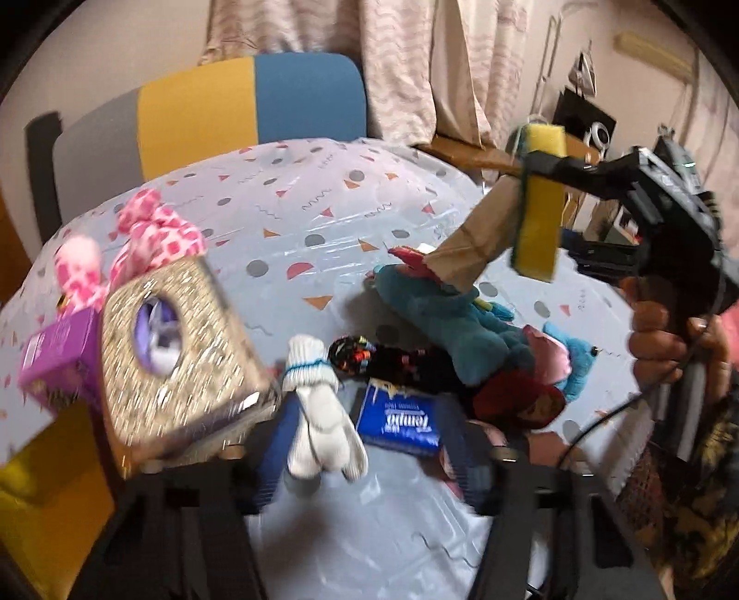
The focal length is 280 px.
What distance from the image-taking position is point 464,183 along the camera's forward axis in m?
0.650

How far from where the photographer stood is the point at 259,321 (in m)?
0.298

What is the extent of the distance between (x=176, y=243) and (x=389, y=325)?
258mm

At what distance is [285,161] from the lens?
56.1 centimetres

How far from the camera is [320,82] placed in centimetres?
64.4

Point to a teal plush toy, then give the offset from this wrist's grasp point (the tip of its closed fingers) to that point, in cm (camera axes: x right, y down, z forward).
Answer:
(443, 323), offset (6.9, -3.4, 11.7)

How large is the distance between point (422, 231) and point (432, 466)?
36.4 cm

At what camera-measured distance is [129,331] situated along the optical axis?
0.476 feet

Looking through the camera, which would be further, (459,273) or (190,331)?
(459,273)

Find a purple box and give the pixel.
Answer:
[59, 350]

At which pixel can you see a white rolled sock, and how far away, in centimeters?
(318, 416), 20.6 centimeters

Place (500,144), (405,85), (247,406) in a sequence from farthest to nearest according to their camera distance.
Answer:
1. (500,144)
2. (405,85)
3. (247,406)

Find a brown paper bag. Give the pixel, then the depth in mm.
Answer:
(480, 231), 209 mm

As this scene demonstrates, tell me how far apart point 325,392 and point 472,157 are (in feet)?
3.187

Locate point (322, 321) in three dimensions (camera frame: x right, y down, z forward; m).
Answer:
(-0.048, -0.001, 0.308)

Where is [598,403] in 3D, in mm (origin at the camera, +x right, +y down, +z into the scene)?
(295, 103, 259)

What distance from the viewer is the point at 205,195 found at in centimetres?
48.6

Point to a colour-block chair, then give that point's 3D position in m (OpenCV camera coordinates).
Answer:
(208,110), at (-0.458, -0.616, 0.553)

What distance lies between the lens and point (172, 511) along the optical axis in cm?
5.1

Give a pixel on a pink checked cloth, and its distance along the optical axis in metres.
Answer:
[148,235], 0.184 metres

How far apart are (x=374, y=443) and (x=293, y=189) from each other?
0.469 meters

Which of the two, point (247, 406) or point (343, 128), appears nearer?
point (247, 406)

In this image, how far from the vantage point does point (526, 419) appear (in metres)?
0.208
